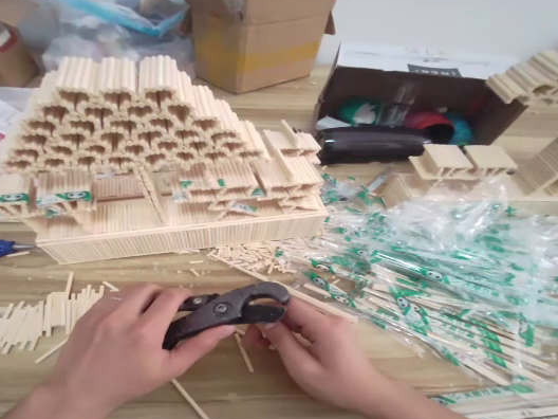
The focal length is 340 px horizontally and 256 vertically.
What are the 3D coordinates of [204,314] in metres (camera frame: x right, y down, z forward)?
(-0.064, 0.120, 0.267)

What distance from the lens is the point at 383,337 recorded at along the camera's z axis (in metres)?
0.349

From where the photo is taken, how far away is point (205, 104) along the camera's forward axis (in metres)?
0.261

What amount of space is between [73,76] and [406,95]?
58.0cm

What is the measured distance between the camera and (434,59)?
0.621 metres

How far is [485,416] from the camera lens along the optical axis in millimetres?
298

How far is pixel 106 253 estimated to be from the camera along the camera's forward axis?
37.4 cm

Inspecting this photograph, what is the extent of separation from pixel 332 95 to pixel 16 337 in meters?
0.717

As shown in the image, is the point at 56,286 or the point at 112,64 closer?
the point at 112,64

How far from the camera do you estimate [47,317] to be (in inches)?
12.08

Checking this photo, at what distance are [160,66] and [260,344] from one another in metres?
0.302

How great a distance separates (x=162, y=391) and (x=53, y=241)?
235 millimetres

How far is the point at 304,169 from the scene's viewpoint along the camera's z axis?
0.368 meters

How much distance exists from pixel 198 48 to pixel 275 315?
2.674 feet

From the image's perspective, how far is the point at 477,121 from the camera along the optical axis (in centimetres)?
69.0

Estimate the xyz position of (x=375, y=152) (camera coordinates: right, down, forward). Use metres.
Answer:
(0.172, -0.131, 0.680)

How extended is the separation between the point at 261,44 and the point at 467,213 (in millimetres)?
590

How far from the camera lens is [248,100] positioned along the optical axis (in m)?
0.779

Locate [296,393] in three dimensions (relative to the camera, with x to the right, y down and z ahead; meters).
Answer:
(0.018, 0.229, 0.286)
